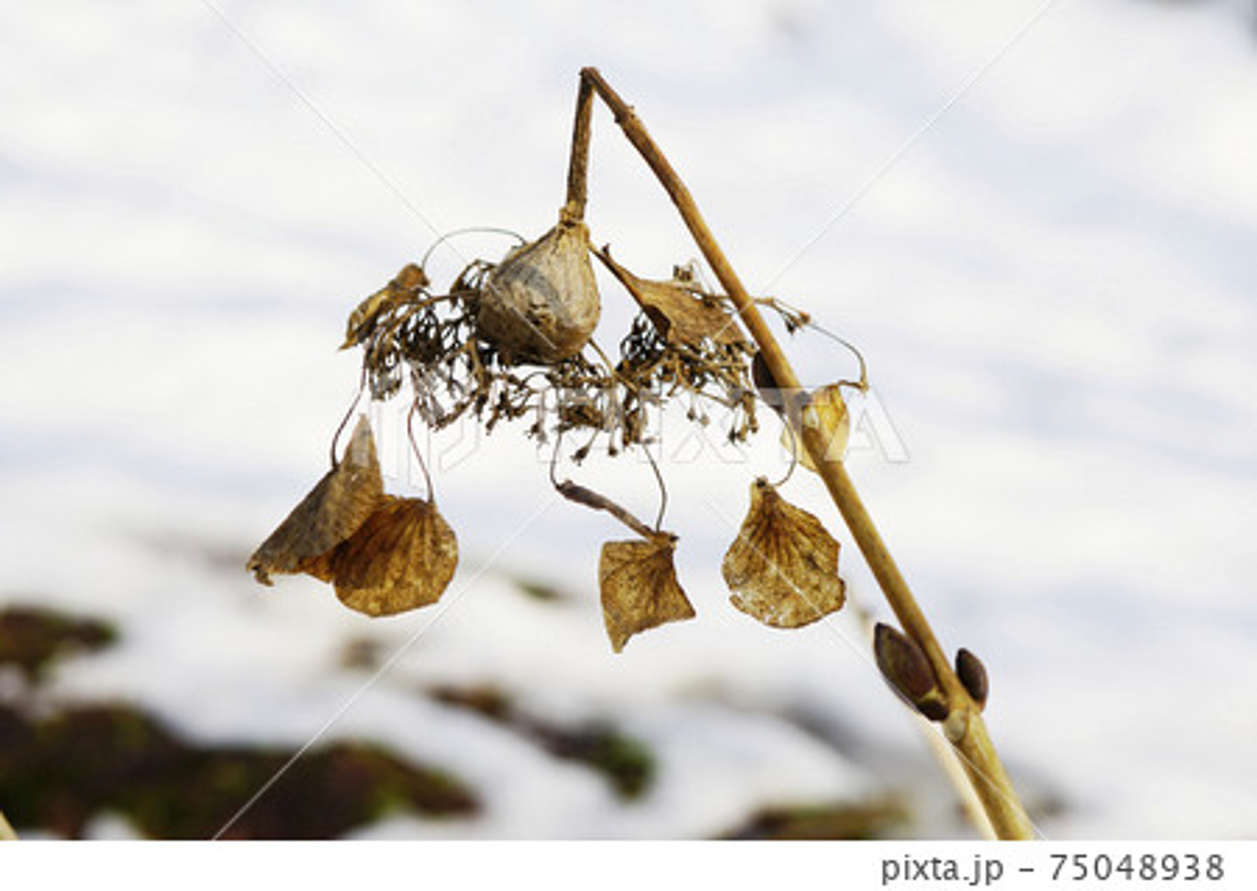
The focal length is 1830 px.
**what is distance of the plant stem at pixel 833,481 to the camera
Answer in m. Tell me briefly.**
0.232 m from the camera.

